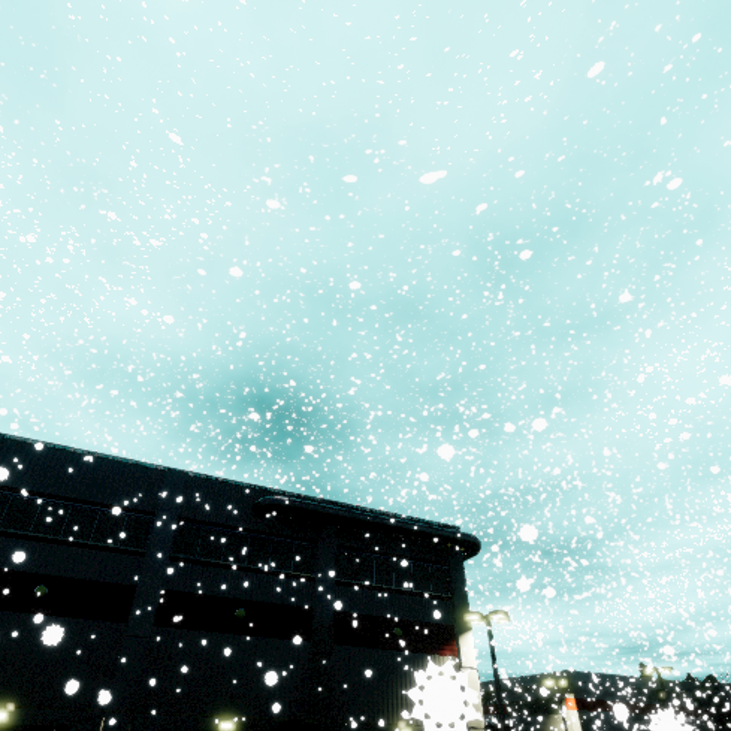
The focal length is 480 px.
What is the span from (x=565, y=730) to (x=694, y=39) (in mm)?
56488

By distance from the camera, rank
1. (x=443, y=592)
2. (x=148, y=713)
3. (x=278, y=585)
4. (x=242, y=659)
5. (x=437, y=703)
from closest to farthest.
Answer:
(x=437, y=703)
(x=148, y=713)
(x=242, y=659)
(x=278, y=585)
(x=443, y=592)

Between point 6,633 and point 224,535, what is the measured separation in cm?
891

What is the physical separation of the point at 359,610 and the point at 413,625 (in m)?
3.07

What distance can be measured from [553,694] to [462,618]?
3457 centimetres

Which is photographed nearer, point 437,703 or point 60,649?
point 437,703

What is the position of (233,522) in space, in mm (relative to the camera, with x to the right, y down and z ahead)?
(-6524, 7945, 22454)

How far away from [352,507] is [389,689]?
8.86m

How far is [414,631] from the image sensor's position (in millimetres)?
23245

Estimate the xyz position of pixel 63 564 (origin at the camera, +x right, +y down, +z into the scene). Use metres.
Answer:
(-12.44, 8.34, 18.23)

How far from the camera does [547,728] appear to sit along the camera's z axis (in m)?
47.3

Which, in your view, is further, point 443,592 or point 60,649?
point 443,592

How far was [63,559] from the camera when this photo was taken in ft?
60.1

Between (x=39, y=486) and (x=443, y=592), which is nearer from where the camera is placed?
(x=39, y=486)

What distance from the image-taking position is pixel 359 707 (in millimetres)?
19948

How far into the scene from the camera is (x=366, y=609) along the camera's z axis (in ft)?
74.9

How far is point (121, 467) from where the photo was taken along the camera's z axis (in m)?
21.6

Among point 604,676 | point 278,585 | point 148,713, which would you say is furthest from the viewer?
point 604,676

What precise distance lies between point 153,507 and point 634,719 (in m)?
54.9

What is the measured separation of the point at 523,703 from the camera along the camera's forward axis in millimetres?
50936

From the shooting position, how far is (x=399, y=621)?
23.2m

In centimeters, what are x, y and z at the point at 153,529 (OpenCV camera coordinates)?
(-962, 762, 2038)

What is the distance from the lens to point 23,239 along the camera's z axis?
9.21 m
